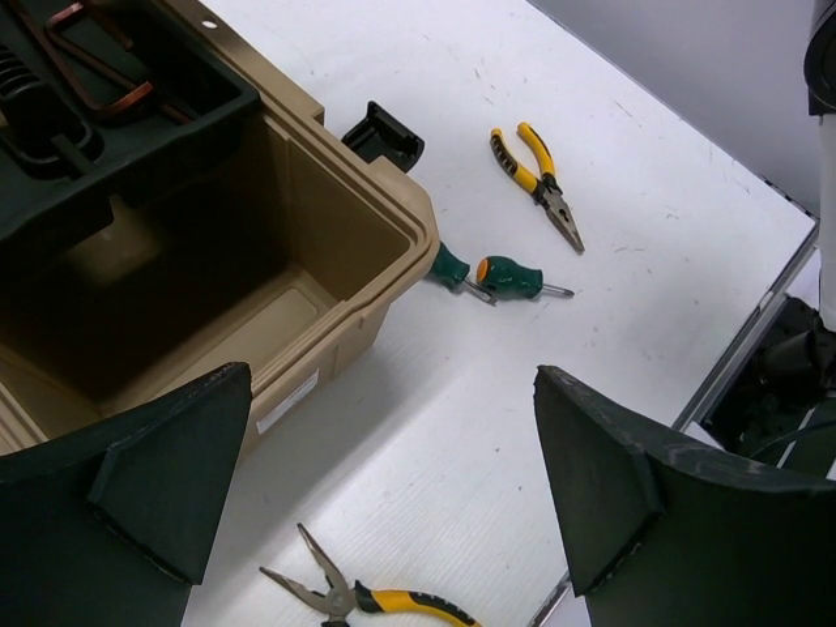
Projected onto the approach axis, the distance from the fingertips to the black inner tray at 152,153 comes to 164 millimetres.
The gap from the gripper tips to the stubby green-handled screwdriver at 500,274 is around 332 millimetres.
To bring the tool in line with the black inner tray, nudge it left.
